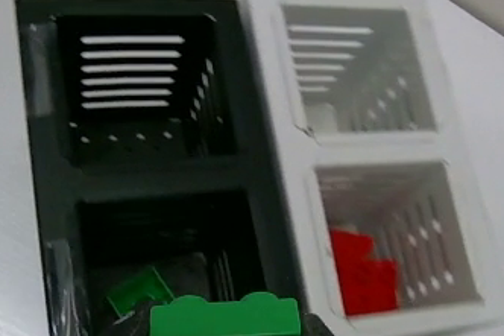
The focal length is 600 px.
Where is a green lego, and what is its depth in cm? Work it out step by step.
Pixel: (146, 286)
Edge pixels: (114, 309), (163, 281)
Apparent size = sqrt((163 - 114)^2 + (309 - 281)^2) = 56 px
Physical size: about 3.1 cm
Distance from the camera = focal length * physical size / apparent size = 600 * 3.1 / 56 = 33.2 cm
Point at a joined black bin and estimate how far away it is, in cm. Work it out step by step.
Pixel: (155, 175)
Edge pixels: (34, 180), (272, 152)
Apparent size = sqrt((272 - 34)^2 + (180 - 152)^2) = 240 px
Physical size: about 10.8 cm
Distance from the camera = focal length * physical size / apparent size = 600 * 10.8 / 240 = 27.0 cm
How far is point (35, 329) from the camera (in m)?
0.355
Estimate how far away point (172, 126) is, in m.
0.384
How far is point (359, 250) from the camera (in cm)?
36.1
